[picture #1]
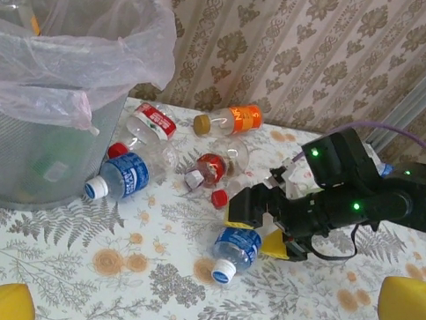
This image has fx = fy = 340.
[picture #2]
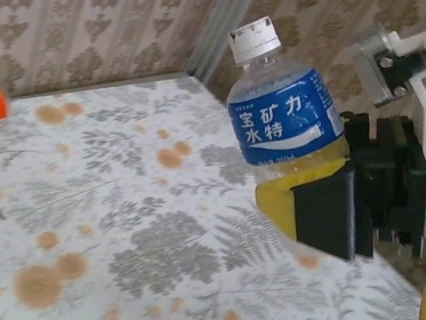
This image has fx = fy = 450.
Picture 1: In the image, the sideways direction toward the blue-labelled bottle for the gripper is left.
